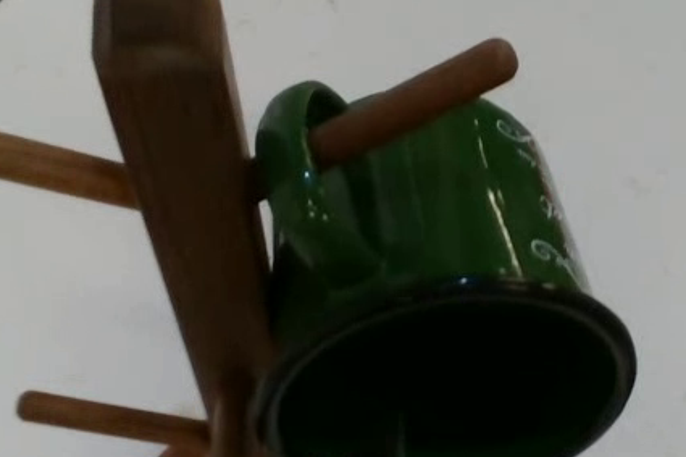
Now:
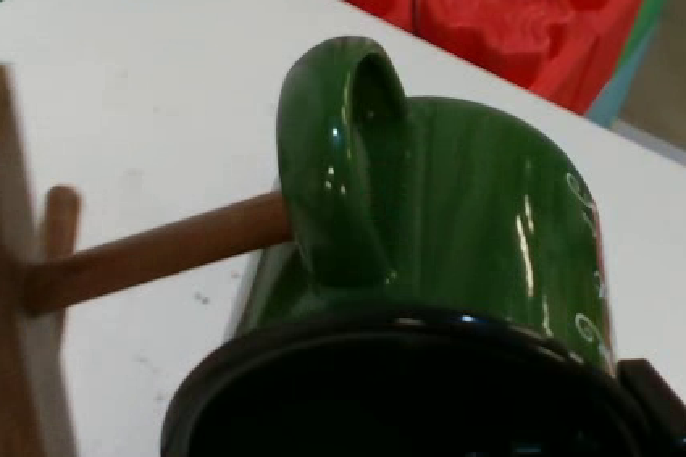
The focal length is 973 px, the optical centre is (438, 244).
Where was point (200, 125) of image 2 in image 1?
[271, 31]
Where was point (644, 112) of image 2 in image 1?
out of view
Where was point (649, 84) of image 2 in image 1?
out of view
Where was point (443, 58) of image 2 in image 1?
out of view
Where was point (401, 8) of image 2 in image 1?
out of view
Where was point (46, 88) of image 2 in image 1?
hidden
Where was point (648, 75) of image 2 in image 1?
out of view
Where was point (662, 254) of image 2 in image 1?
out of view
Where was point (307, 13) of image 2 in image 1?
out of view
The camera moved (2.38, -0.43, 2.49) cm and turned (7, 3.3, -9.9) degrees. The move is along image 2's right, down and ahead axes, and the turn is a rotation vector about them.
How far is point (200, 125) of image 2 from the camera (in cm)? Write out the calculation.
In image 1: (271, 31)
Lens distortion: small
Without the rotation = (271, 31) rotated by (-7, -3.3, 9.9) degrees = (246, 121)
Parallax in x = 246 - 200 = 46 px
Pixels from centre = 246 - 438 = -192 px
Depth = (focal length * move right - pixels from centre * move ahead) / parallax = (973 * 2.38 - (-192) * 2.49) / 46 = (2315.74 - (-478.08)) / 46 = 2793.82 / 46 = 60.7 cm
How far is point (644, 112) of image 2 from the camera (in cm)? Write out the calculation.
In image 1: out of view, so can't triangulate
Estimated depth ≈ 159.7 cm
